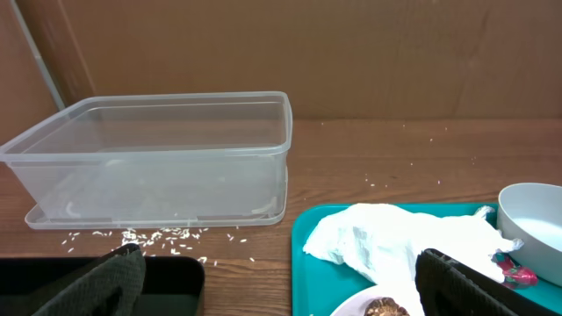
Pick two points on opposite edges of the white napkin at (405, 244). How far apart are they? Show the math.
Actual span ≈ 20.2 cm
Edge pixels: (306, 244), (522, 244)
Span in pixels = 522 − 306 = 216 px
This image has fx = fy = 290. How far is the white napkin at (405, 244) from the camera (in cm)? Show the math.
Distance from the camera = focal length × actual span ÷ span in pixels = 290 × 20.2 ÷ 216 = 27.1 cm
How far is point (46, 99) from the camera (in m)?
0.61
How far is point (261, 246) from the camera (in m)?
0.31
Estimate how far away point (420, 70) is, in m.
0.55
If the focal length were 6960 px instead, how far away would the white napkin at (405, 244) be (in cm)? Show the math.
Distance from the camera = focal length × actual span ÷ span in pixels = 6960 × 20.2 ÷ 216 = 650.9 cm
